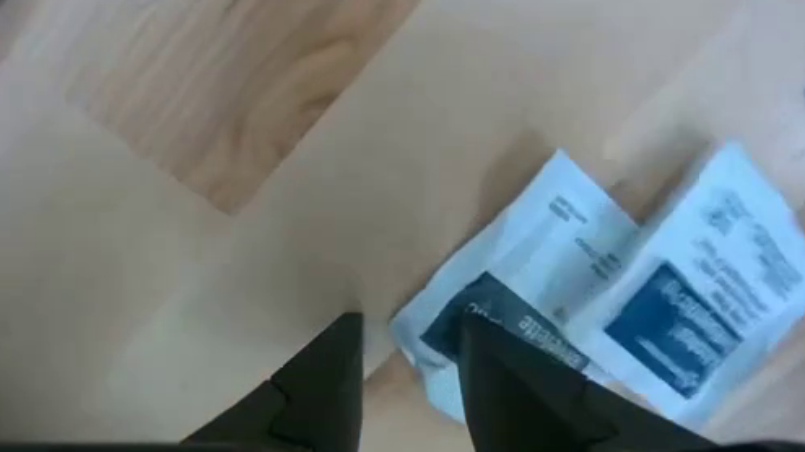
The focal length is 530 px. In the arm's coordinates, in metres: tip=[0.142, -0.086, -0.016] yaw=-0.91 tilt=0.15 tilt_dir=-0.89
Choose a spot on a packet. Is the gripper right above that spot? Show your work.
Packet: pixel (688, 319)
Spot straight below the gripper: (411, 338)
Error right in the picture ≈ 0.060 m
Error up in the picture ≈ 0.002 m
Picture right, in the arm's axes = (cos(yaw), sin(yaw)) = (cos(-0.91), sin(-0.91)) = (0.614, -0.790)
Picture up, in the arm's axes = (-sin(yaw), cos(yaw)) = (0.790, 0.614)
Move = error right × picture right + error up × picture up = 0.060 × (0.614, -0.790) + 0.002 × (0.790, 0.614) = (0.038, -0.046) m
Goal = tip + move = (0.142, -0.086) + (0.038, -0.046) = (0.180, -0.132) m
Distance to move = √(0.038² + (-0.046)²) = 0.060 m
Lined up (within 0.02 m)? 0.060 ≥ 0.02, so no
